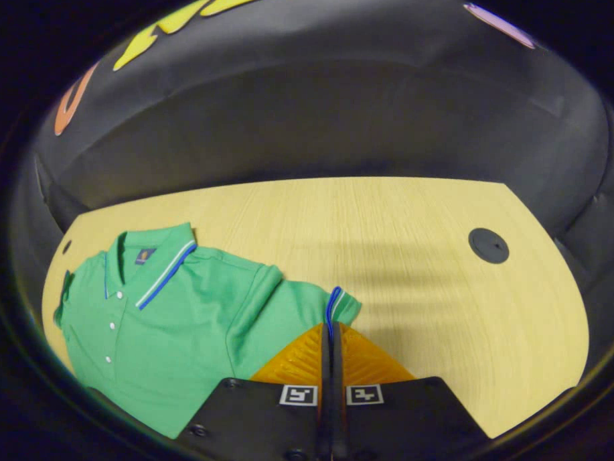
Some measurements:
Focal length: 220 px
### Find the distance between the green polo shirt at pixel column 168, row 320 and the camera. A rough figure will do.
0.15m, roughly.

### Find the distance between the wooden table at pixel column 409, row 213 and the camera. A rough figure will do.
0.21m, roughly.

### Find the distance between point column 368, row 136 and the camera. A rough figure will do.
0.24m, roughly.

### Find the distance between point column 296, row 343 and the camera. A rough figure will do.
0.11m, roughly.

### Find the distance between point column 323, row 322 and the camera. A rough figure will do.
0.14m, roughly.

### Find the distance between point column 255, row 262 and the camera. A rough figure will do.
0.19m, roughly.

